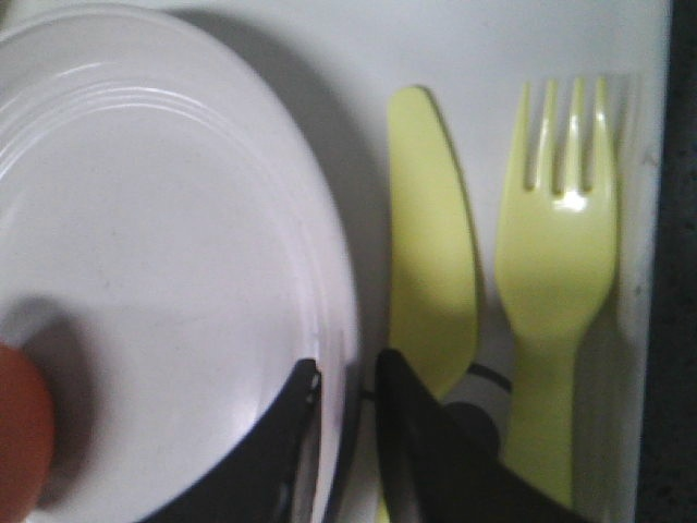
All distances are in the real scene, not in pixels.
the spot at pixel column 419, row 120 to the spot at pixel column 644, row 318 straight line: 6.9 cm
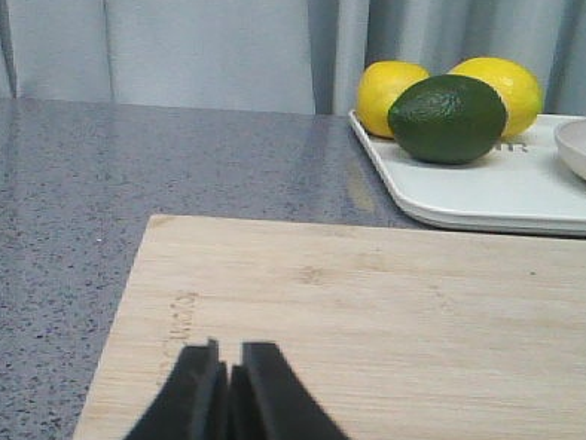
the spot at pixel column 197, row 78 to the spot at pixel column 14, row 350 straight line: 43.8 cm
